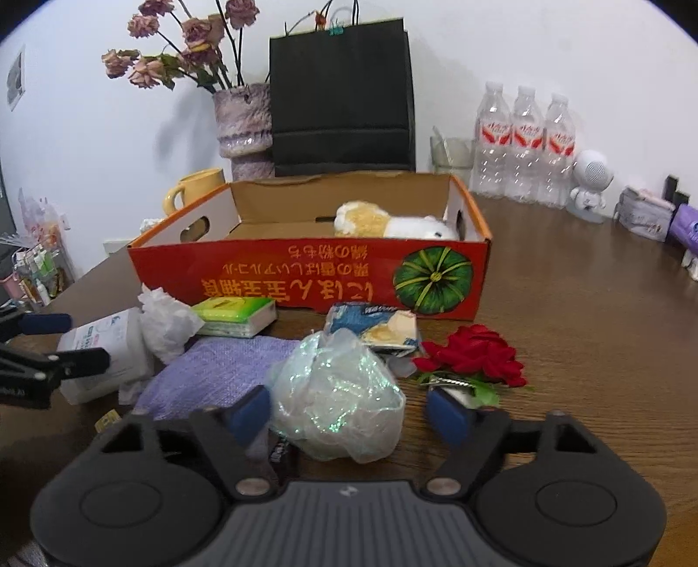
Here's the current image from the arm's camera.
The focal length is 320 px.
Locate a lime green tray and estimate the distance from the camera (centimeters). no lime green tray visible
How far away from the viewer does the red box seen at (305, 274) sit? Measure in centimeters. 25.0
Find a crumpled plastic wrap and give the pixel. (338, 397)
